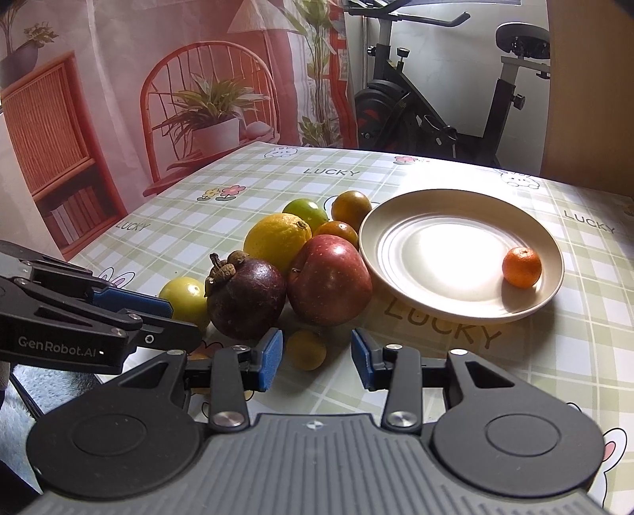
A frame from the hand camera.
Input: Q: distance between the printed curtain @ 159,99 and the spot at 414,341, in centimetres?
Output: 76.3 cm
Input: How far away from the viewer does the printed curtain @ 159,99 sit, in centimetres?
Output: 59.1 cm
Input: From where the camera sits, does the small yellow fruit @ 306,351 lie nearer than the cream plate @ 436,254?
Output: yes
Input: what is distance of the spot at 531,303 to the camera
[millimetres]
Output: 188 mm
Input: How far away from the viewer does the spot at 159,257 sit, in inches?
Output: 13.1 in
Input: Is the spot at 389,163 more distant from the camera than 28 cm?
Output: yes
